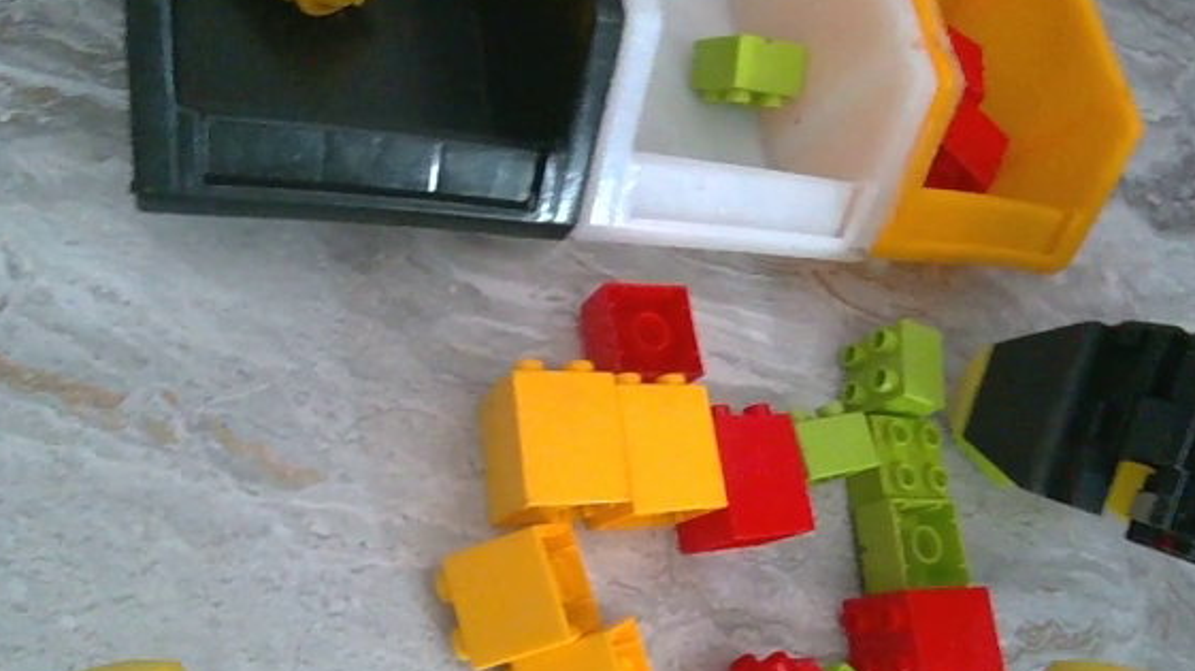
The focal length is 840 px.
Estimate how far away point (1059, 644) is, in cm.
33.7
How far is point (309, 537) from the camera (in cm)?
22.5
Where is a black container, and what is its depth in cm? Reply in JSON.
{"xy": [442, 105], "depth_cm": 28.4}
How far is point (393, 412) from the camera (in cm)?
24.6
